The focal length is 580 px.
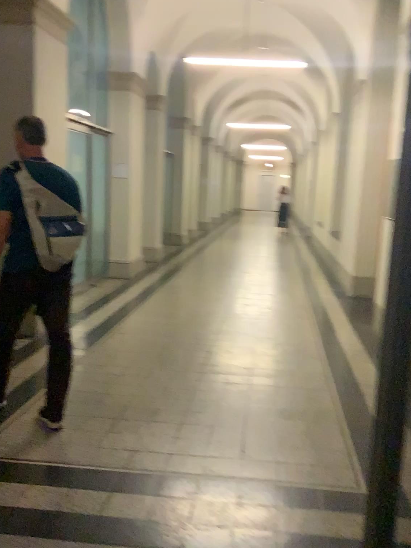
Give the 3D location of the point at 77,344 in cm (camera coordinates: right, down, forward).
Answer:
(-110, 60, 498)

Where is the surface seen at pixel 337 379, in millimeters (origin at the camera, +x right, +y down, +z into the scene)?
(1018, 815, 4409)

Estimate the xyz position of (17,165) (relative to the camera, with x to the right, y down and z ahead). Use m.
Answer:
(-1.08, -0.62, 3.34)

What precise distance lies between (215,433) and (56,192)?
1.70m

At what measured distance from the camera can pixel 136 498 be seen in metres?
2.69

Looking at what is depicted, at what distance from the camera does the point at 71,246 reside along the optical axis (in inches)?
137

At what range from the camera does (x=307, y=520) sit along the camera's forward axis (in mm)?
2568

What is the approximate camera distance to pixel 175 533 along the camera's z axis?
2.44 meters

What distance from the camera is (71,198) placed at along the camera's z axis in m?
3.50

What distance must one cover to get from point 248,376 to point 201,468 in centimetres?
149

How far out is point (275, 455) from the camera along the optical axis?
3.16 metres

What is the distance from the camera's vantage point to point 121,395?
3969 millimetres

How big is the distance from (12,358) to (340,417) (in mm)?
2576

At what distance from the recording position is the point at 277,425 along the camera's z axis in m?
3.55

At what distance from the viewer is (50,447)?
317 centimetres
